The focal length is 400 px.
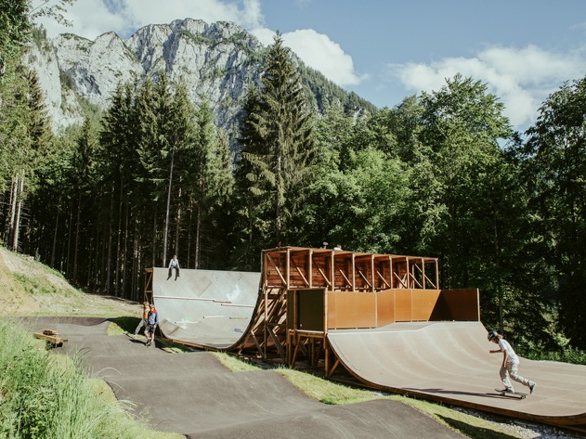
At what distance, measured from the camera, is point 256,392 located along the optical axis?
8.13 metres

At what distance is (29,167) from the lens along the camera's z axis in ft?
81.9

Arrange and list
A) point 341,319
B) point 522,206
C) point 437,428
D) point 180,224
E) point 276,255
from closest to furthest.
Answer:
point 437,428, point 341,319, point 276,255, point 522,206, point 180,224

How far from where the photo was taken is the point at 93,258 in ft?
169

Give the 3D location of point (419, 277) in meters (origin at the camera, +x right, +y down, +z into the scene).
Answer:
(8.76, 4.06, 28.35)

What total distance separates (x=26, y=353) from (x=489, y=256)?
23.6 metres

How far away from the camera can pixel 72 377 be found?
13.6ft

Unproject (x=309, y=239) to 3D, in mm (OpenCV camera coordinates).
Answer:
(1158, 1430, 28374)

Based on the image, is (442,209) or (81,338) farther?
(442,209)

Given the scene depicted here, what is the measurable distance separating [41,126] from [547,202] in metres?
40.3

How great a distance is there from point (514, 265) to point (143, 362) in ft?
67.6

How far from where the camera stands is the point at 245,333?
13187 millimetres

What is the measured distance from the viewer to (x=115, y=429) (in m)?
4.09

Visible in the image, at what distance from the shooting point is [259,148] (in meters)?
28.3

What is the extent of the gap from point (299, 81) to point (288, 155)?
602 centimetres

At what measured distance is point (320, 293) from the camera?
1131 cm

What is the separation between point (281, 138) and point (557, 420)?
23.3 metres

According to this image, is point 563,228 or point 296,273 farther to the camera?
point 563,228

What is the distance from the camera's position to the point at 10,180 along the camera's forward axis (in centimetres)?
3280

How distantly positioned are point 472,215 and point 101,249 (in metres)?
41.3

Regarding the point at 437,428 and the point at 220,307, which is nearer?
the point at 437,428

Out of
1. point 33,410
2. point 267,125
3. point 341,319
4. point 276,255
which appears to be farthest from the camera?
point 267,125

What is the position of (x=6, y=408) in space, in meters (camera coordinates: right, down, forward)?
(-2.57, 1.70, 3.56)
